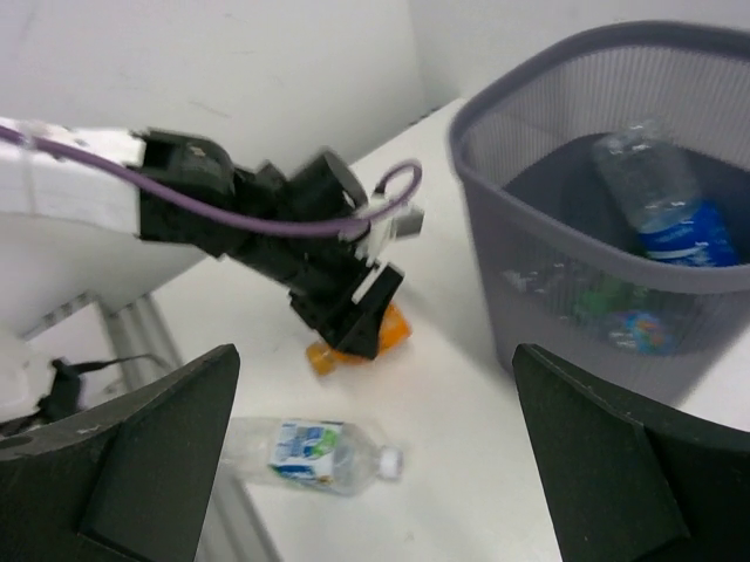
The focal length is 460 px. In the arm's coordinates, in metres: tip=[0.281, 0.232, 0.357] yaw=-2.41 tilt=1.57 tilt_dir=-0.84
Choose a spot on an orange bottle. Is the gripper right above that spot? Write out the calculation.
Orange bottle: pixel (393, 328)
Spot straight below the gripper: below the picture
Gap right in the picture ≈ -0.050 m
Gap up in the picture ≈ 0.235 m
Picture right, in the arm's axes = (cos(yaw), sin(yaw)) = (cos(-2.41), sin(-2.41)) = (-0.744, -0.668)
Picture up, in the arm's axes = (-sin(yaw), cos(yaw)) = (0.668, -0.744)
Move = gap right × picture right + gap up × picture up = -0.050 × (-0.744, -0.668) + 0.235 × (0.668, -0.744) = (0.194, -0.141) m
Target = tip + move = (0.281, 0.232) + (0.194, -0.141) = (0.475, 0.091) m
Length of the move = √(0.194² + (-0.141)²) = 0.240 m
Lined up (within 0.02 m)? 0.240 ≥ 0.02, so no
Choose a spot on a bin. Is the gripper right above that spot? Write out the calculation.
Bin: pixel (564, 316)
Spot straight below the gripper: below the picture
Gap right in the picture ≈ 0.102 m
Gap up in the picture ≈ 0.123 m
Picture right, in the arm's axes = (cos(yaw), sin(yaw)) = (cos(-2.41), sin(-2.41)) = (-0.744, -0.668)
Picture up, in the arm's axes = (-sin(yaw), cos(yaw)) = (0.668, -0.744)
Move = gap right × picture right + gap up × picture up = 0.102 × (-0.744, -0.668) + 0.123 × (0.668, -0.744) = (0.006, -0.160) m
Target = tip + move = (0.281, 0.232) + (0.006, -0.160) = (0.287, 0.072) m
Length of the move = √(0.006² + (-0.160)²) = 0.160 m
Lined up (within 0.02 m)? 0.160 ≥ 0.02, so no
